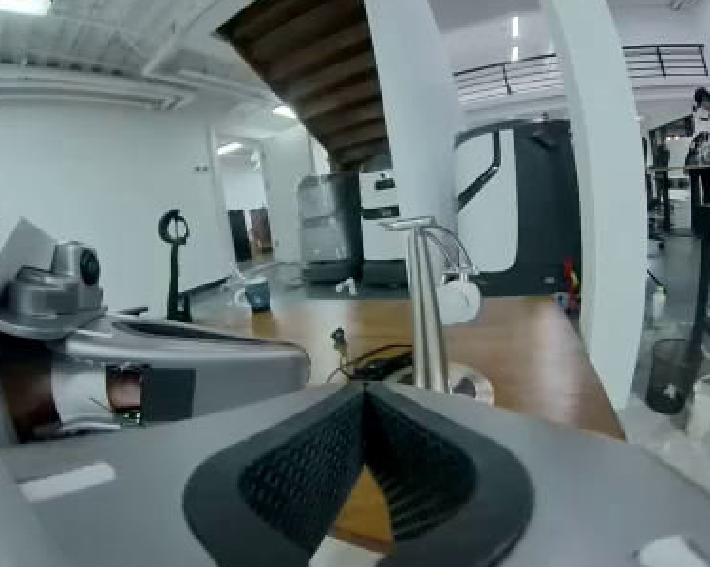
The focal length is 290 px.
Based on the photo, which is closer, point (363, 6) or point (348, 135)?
point (363, 6)

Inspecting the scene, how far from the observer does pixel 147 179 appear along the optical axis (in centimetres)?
244.9

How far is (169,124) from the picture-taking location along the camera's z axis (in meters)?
2.553

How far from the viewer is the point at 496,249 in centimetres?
138.1

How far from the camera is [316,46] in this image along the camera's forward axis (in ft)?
6.056

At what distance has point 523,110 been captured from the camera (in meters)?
4.161

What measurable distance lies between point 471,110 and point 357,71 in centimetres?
386.2

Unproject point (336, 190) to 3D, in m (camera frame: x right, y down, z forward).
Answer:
(-0.160, -0.795, 2.378)

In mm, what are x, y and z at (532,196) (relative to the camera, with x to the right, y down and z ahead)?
(862, -403, 1206)

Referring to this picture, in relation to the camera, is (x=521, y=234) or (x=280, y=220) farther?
(x=280, y=220)

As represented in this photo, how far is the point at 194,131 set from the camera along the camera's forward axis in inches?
111.24

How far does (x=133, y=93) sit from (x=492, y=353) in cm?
331.3

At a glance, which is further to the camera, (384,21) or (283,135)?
(283,135)

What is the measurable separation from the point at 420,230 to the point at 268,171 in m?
4.006

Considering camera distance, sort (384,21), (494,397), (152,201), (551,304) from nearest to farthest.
(494,397) < (551,304) < (384,21) < (152,201)

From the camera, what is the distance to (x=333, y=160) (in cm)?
299.3

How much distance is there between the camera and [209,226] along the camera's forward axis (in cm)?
314.2

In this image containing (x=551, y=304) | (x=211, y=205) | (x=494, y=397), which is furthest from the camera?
(x=211, y=205)

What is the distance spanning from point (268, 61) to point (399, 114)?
5.803 ft

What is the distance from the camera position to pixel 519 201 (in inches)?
49.22

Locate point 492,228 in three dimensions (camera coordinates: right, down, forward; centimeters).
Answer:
(70.8, -26.9, 136.4)

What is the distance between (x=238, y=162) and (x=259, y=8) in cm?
261.2

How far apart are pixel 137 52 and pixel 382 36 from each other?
229.2cm
